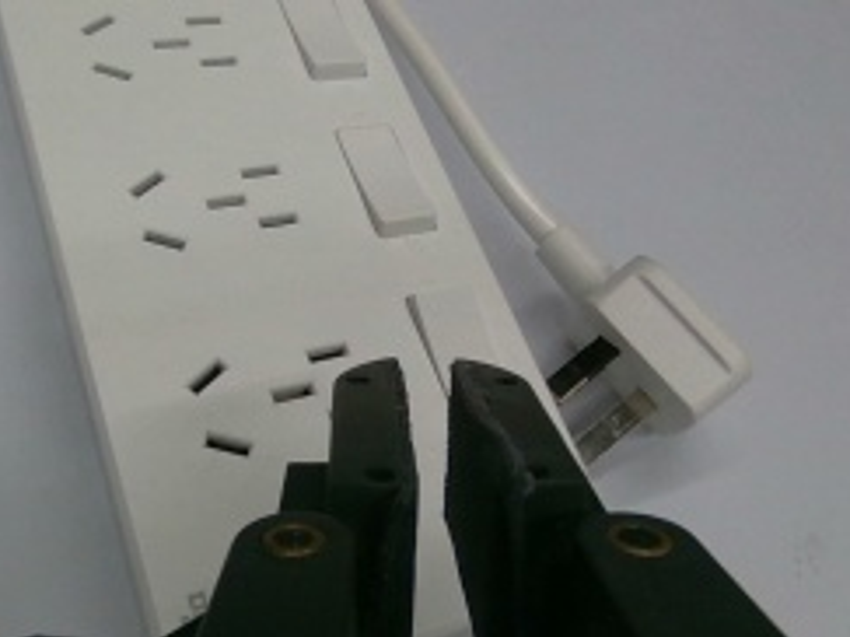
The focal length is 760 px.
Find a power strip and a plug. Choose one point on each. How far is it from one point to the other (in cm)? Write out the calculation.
Power strip: at (267, 253), depth ≈ 15.3 cm
Plug: at (666, 358), depth ≈ 15.7 cm
Offset in the image plane ≈ 8.4 cm
Depth offset = 15.7 - 15.3 = 0.4 cm
Straight-line distance = √(offset in the image plane² + depth offset²) = √(8.4² + 0.4²) = 8.4 cm
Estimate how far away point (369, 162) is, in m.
0.167
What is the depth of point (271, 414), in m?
0.139
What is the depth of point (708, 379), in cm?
15.5
